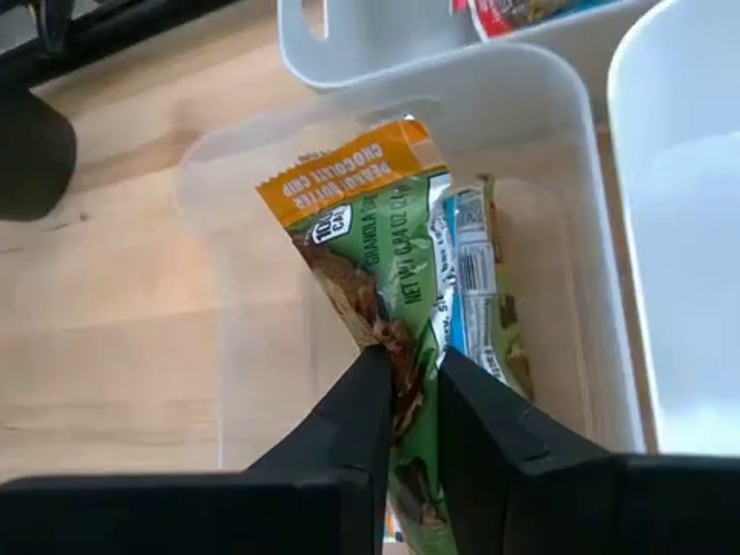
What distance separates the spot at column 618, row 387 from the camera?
178 mm
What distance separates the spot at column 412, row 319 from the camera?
93 mm
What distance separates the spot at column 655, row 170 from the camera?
193 mm
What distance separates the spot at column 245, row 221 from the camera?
266 mm
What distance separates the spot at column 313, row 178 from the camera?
99 mm
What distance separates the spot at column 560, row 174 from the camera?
207 mm
